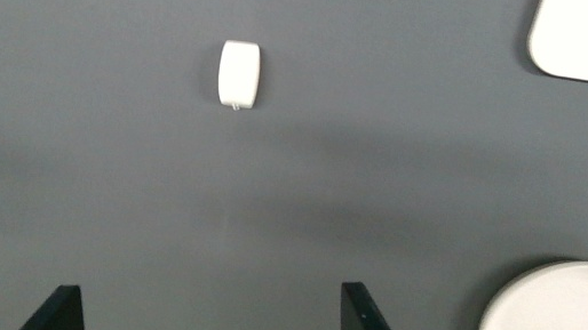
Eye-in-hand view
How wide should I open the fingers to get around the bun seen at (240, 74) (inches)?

1.6 inches

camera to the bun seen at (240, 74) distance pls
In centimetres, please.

42.6 centimetres

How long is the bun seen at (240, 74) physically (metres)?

0.070 metres

